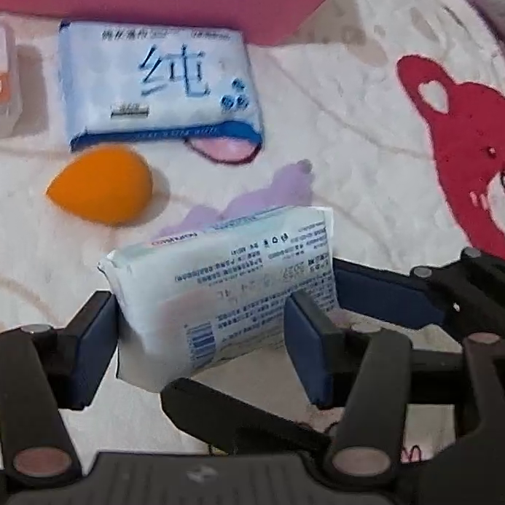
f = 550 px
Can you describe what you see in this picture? My dark gripper fingers are around a white packet with printed text, on a pale patterned surface with other small items lying nearby.
the orange sponge seen at column 102, row 187, width
In mm, please. Roughly 46 millimeters.
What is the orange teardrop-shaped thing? A makeup sponge
In this image, which is closer: the blue wet-wipe pack seen at column 160, row 85 or the orange sponge seen at column 102, row 187? Should be the orange sponge.
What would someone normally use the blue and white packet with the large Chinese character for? It looks like a pack of tissues or wipes, used for wiping hands, faces or surfaces.
The blue wet-wipe pack seen at column 160, row 85 — real length? In mm, please. It's about 115 millimeters long.
